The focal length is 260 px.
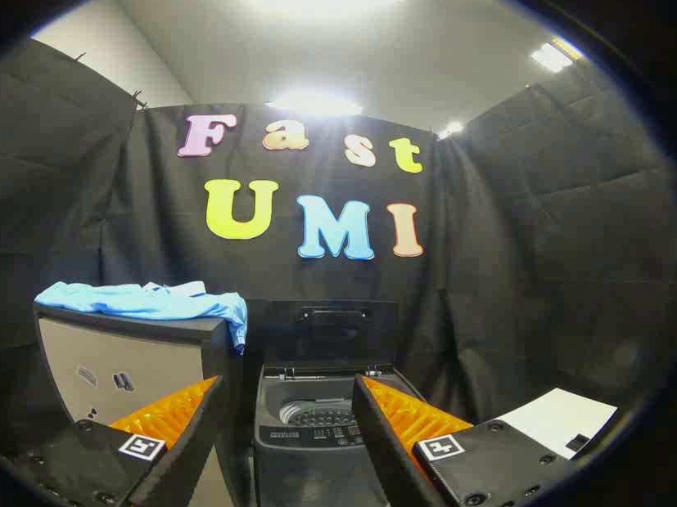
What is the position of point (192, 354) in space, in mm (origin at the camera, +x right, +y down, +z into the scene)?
(-195, 159, 295)

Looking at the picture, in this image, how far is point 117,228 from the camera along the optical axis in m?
0.79

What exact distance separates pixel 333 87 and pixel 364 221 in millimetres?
1872

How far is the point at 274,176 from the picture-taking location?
1.13 metres

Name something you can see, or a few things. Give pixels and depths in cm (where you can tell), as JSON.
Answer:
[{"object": "cabinet", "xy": [133, 370], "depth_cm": 26.7}, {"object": "drum", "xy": [318, 415], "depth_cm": 52.9}, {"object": "washer", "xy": [313, 452], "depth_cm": 32.9}, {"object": "clothes", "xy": [150, 301], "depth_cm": 36.2}, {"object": "white sheet", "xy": [559, 419]}]

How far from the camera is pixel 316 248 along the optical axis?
3.526 feet

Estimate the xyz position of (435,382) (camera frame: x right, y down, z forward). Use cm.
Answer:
(56.0, 78.0, 120.2)

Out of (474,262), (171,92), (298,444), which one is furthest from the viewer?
(171,92)

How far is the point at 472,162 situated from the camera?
1.20 metres

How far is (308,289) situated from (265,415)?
2.164 ft

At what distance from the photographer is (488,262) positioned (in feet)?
3.48

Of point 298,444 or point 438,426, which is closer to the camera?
point 438,426

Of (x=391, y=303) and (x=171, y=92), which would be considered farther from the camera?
(x=171, y=92)

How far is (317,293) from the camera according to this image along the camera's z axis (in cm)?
104.8

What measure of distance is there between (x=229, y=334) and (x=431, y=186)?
1345 mm

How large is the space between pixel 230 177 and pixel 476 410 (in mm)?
1656

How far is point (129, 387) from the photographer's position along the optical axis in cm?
26.1

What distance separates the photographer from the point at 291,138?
3.958ft
